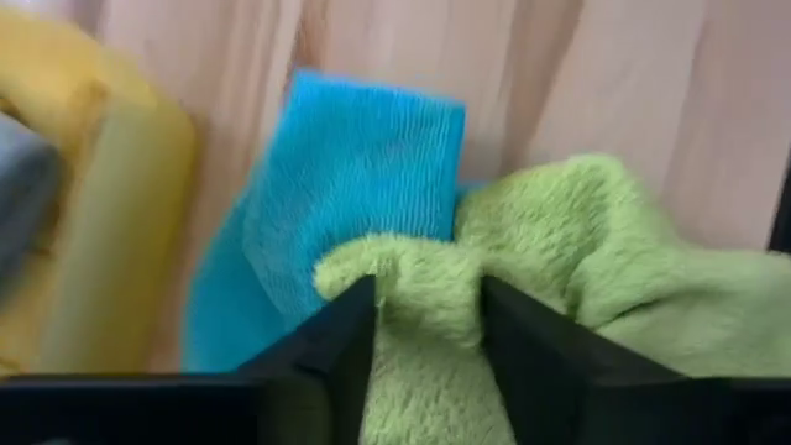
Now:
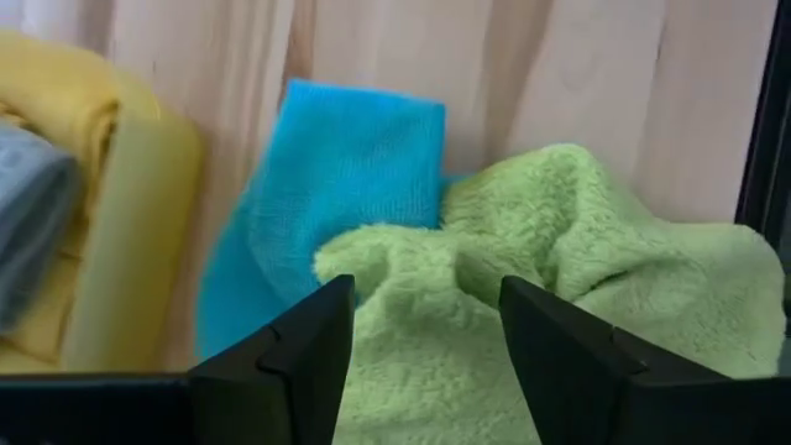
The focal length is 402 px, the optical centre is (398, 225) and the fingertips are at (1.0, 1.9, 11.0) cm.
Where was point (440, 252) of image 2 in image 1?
[458, 266]
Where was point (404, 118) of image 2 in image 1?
[420, 119]
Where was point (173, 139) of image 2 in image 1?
[163, 128]
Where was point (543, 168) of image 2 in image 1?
[569, 181]
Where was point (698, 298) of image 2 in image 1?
[733, 333]
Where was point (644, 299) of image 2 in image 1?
[676, 332]
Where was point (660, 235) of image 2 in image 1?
[696, 262]
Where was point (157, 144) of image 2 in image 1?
[143, 132]
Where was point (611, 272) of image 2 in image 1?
[641, 300]
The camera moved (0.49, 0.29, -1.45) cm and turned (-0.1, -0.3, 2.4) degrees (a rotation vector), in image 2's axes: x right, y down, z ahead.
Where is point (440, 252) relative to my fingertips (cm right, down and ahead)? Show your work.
Match in image 1: (458, 266)
Lens distortion: small
Corrected for the turn = (458, 266) rotated by (0.1, 0.3, -2.4) degrees = (462, 263)
Parallax in x = 462 - 440 = 22 px
Pixels from centre = 462 - 398 = 64 px
Depth = (focal length * move right - pixels from centre * move ahead) / parallax = (402 * 0.49 - 64 * (-1.45)) / 22 = (196.98 - (-92.8)) / 22 = 289.78 / 22 = 13.2 cm
Right of the camera = (x - centre x) * depth / focal length = (440 - 398) * 13.2 / 402 = 1.4 cm
Down from the camera = (y - centre y) * depth / focal length = (252 - 225) * 13.2 / 402 = 0.9 cm
From the fingertips = (right, down, depth) - fingertips = (1.4, 0.9, 13.2) - (1.0, 1.9, 11.0) = (0.4, -1.0, 2.2) cm
Between the fingers? no
